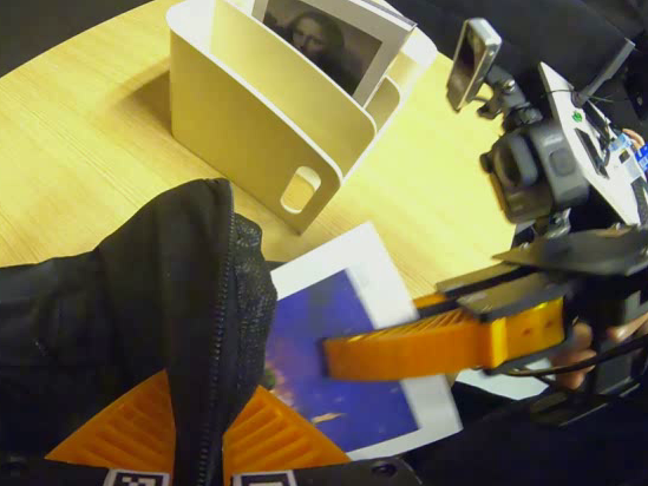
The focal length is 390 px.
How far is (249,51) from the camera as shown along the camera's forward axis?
0.358 metres

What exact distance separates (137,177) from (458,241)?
0.463m

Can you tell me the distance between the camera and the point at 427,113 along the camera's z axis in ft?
2.134

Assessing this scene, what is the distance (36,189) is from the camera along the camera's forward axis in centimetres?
33.7

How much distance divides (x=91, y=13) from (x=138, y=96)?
21.7 cm

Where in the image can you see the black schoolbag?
(25, 345)

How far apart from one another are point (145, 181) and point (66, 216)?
0.105m

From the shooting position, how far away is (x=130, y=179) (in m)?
0.390

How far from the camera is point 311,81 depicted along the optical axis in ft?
1.171

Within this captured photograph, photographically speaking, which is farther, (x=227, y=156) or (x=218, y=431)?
(x=227, y=156)

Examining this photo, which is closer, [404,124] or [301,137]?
[301,137]

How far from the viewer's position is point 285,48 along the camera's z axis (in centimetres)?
33.7

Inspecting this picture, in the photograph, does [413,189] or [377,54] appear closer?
[377,54]

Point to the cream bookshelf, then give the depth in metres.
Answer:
(249, 109), 0.315 metres

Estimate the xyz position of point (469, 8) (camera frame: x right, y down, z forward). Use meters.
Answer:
(0.582, -0.831, 0.979)

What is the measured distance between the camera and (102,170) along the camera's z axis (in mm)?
380

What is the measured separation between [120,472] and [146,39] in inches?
25.72

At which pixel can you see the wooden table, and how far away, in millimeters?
[1,179], 322 millimeters

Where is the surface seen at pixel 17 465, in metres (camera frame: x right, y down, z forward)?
(-0.062, 0.062, 0.051)

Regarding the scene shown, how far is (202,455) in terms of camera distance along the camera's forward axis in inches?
3.23
